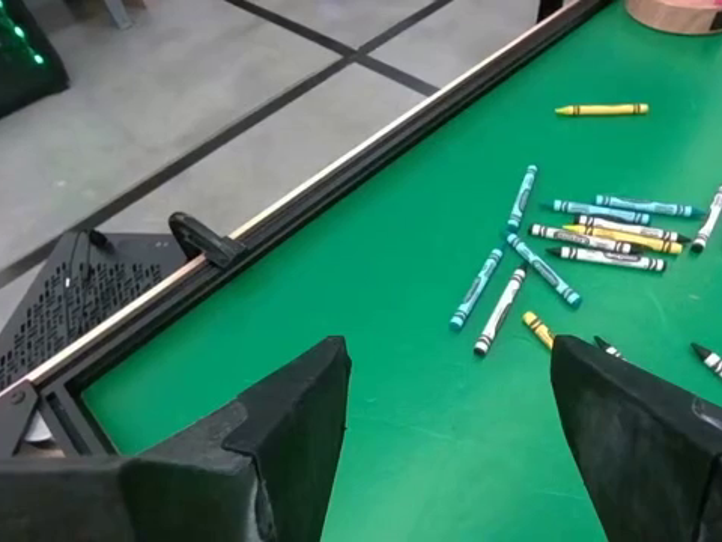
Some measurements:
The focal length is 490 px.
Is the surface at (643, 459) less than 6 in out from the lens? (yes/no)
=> Yes
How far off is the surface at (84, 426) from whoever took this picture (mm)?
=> Estimated at 318 mm.
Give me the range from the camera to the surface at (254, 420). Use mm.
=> About 69 mm.
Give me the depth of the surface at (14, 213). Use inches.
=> About 58.1 in.
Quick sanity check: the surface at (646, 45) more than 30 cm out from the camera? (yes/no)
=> Yes
